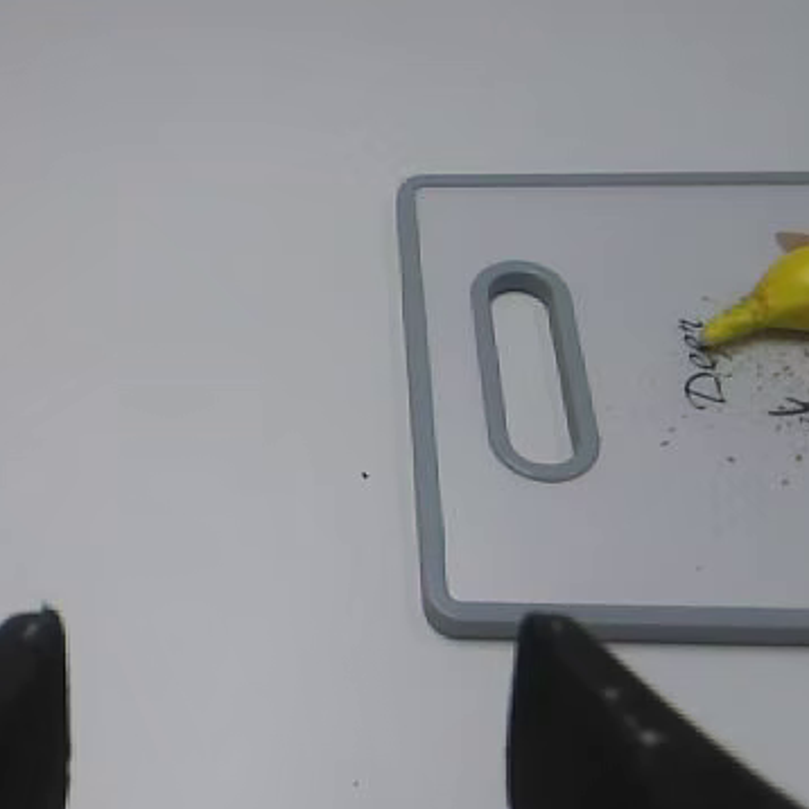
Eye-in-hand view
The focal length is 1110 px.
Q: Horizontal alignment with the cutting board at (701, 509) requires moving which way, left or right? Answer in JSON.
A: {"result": "right"}
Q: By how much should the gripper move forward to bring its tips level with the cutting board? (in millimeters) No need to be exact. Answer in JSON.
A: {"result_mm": 251}
